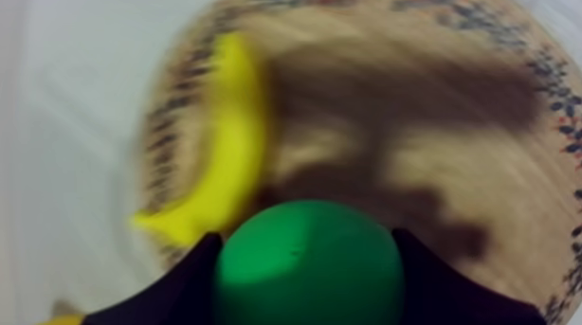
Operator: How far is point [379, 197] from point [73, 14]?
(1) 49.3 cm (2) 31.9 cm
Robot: (2) 31.9 cm
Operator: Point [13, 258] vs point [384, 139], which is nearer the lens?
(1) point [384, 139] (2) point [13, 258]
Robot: (1) point [384, 139]
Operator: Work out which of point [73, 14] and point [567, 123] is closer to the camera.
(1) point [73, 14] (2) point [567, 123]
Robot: (2) point [567, 123]
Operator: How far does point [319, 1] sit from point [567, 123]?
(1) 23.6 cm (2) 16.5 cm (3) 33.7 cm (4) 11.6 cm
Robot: (2) 16.5 cm
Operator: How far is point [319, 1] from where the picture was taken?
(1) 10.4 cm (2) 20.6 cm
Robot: (2) 20.6 cm
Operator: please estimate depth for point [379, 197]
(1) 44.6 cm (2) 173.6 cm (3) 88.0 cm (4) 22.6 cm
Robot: (4) 22.6 cm
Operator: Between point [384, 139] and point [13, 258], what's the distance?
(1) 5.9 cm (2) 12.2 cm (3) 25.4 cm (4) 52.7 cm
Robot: (4) 52.7 cm
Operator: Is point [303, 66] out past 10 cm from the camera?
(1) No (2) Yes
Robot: (2) Yes
